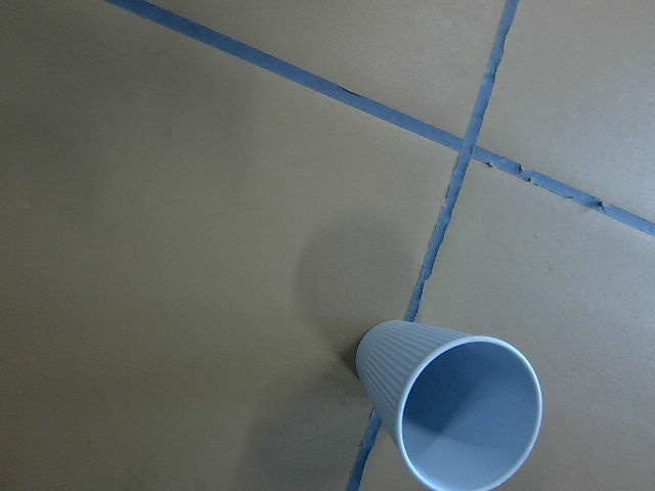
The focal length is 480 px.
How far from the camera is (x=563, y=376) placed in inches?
15.09

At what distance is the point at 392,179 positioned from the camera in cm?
33.5

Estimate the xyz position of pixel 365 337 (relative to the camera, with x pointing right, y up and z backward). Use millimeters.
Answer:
(26, -62, -332)

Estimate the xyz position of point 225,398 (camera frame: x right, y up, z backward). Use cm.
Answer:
(-6.8, -10.0, -31.6)

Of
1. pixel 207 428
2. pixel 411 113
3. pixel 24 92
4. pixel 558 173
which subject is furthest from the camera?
pixel 558 173

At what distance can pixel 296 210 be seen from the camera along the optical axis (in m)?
0.320

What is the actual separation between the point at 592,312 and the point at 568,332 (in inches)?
1.07

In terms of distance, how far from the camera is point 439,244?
1.143 feet

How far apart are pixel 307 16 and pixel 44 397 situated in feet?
0.956

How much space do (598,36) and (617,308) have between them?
219 millimetres

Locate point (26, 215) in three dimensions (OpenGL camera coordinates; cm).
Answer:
(-17.8, 1.9, -28.0)

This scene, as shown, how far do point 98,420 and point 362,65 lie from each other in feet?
0.944

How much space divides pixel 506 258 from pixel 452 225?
0.170ft

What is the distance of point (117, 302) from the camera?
296mm

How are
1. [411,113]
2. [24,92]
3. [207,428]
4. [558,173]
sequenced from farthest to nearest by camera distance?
[558,173], [411,113], [207,428], [24,92]

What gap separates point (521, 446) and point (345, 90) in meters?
0.242

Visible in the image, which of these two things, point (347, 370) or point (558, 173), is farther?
point (558, 173)

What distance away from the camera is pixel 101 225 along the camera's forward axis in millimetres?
290

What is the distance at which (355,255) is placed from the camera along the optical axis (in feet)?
1.091

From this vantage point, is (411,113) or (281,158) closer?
(281,158)

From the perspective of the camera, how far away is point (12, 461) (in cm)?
28.7

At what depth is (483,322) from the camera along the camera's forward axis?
362 mm
